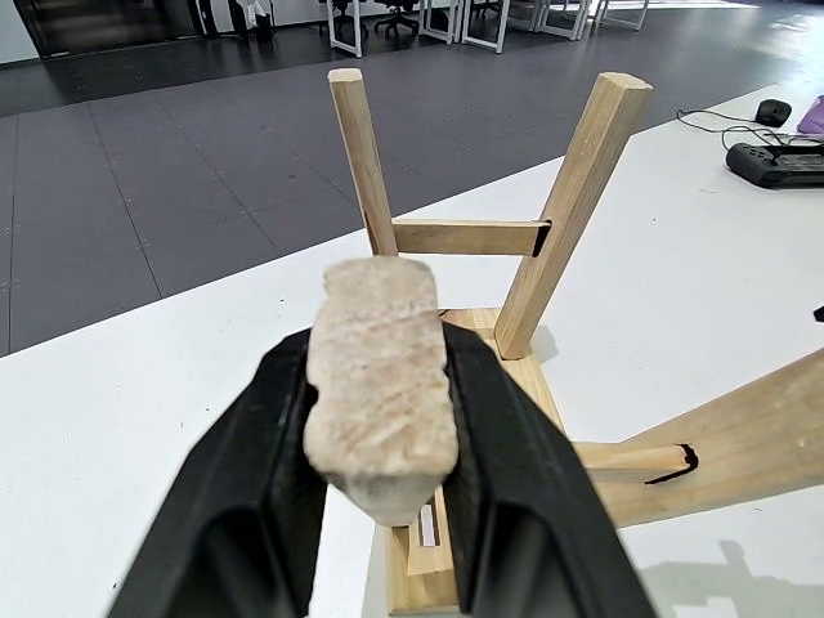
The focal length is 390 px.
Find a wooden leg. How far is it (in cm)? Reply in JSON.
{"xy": [619, 95], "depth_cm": 18.3}
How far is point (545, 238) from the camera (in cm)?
24.6
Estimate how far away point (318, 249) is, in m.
0.468
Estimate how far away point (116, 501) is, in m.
0.268
